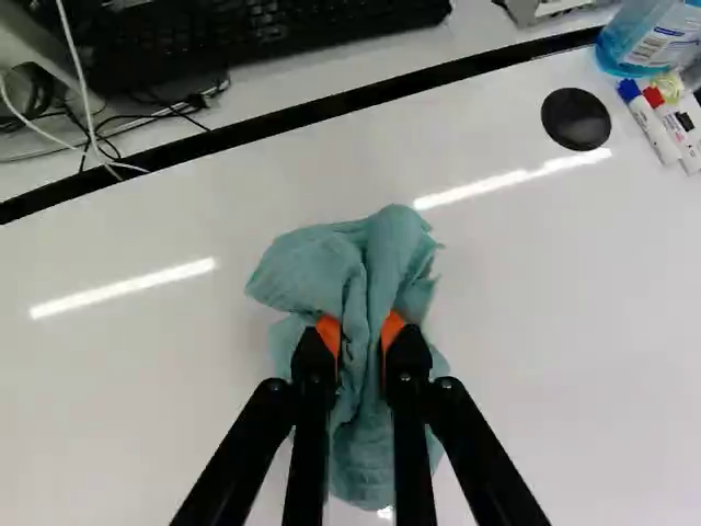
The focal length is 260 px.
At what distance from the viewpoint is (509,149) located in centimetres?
31.8

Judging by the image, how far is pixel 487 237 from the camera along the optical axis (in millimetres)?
302

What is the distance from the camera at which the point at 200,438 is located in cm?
26.6

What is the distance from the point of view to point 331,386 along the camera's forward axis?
0.117 m

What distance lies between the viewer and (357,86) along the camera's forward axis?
0.328 m

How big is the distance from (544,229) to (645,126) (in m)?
0.194

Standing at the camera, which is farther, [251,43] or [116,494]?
[251,43]

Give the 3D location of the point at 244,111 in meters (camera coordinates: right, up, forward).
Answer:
(-0.143, 0.201, 0.321)

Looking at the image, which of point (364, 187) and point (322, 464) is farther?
point (364, 187)

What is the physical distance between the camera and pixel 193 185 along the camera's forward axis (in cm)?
31.0

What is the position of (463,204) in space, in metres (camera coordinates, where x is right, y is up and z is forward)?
(0.122, 0.082, 0.308)

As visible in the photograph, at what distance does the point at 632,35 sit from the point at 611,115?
3.40 inches

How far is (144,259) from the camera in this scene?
0.965ft

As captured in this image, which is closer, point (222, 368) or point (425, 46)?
point (222, 368)

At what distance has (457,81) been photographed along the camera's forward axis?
333 mm

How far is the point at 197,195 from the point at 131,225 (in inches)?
3.24

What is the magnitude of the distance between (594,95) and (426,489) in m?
0.477

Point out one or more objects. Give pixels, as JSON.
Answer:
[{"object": "bottle", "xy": [655, 42]}]
